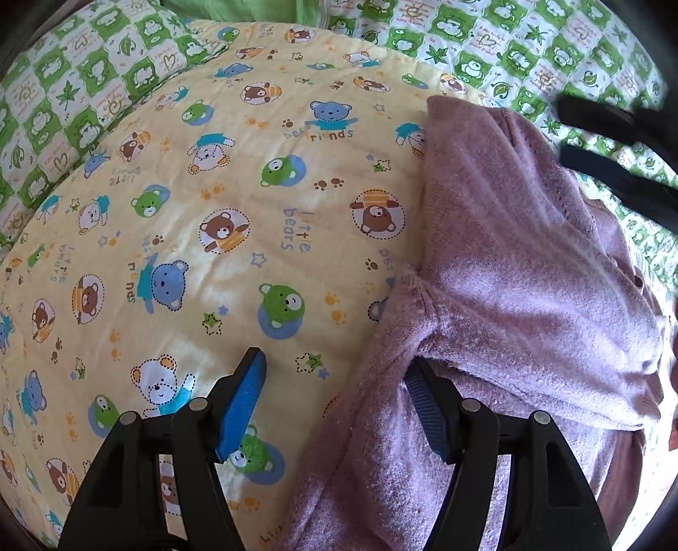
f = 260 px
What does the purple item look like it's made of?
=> It appears to be made of a soft, fuzzy knit fabric.
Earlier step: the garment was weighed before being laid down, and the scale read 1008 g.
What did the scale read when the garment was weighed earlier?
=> The scale read 1008 g.
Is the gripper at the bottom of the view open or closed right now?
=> It is open.
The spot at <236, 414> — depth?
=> Approximately 3.0 inches.
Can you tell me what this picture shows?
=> A black robotic gripper with blue finger pads reaches toward a crumpled purple garment lying on pale yellow fabric printed with cartoon bears, with green and white patterned fabric behind.
